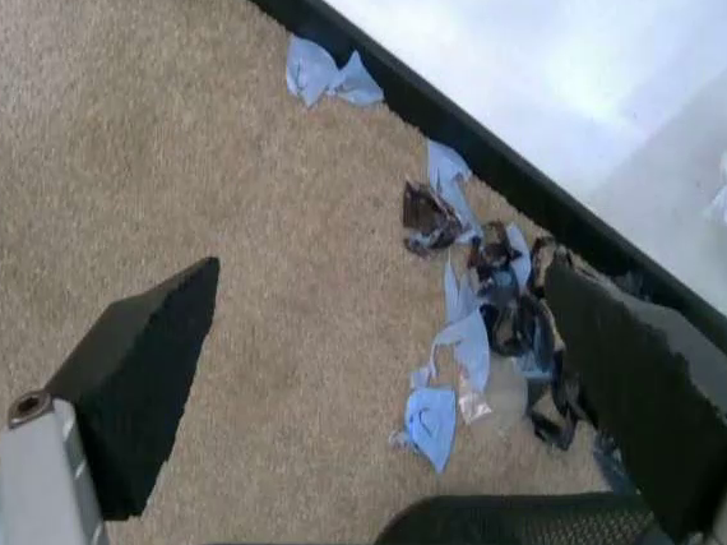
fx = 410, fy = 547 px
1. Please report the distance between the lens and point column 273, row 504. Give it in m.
About 0.348 m
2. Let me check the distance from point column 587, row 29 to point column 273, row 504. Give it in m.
About 0.377 m
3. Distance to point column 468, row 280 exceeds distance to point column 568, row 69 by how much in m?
About 0.093 m
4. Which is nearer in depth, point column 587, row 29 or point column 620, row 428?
Point column 620, row 428
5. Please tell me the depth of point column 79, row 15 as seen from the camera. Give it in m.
About 0.375 m
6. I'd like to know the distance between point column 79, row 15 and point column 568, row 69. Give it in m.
About 0.440 m
